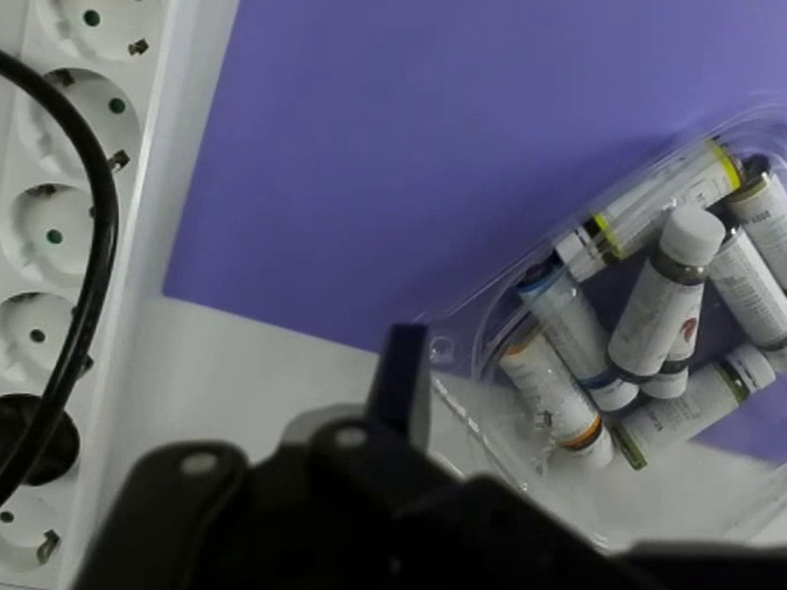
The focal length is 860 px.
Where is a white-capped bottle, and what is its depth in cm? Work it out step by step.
Location: (656, 426)
Endpoints: (619, 449), (766, 359)
Span in pixels = √((766 − 619)² + (449 − 359)²) = 172 px
Actual span ≈ 7.9 cm
Distance = focal length × actual span / span in pixels = 860 × 7.9 / 172 = 39.5 cm
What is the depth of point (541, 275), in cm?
35.9
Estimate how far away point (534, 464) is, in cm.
41.3
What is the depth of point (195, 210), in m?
0.35
